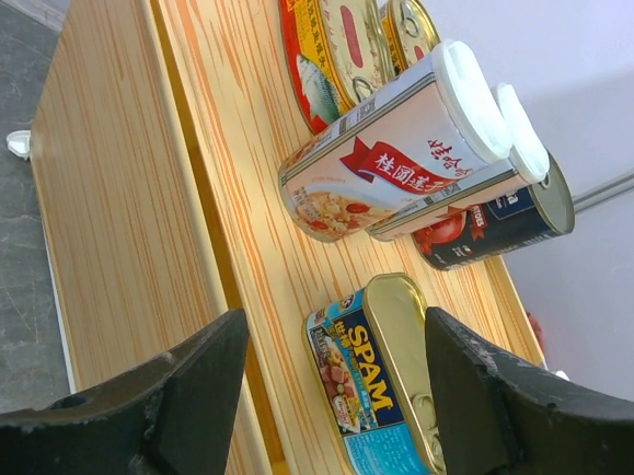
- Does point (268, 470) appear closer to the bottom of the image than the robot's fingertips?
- Yes.
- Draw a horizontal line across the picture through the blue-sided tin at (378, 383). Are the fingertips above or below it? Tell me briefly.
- In the picture, the fingertips are above the blue-sided tin at (378, 383).
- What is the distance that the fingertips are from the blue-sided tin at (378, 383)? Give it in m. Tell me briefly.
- About 0.067m straight-line.
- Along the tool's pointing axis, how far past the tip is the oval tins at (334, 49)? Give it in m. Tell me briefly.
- 0.209m ahead.
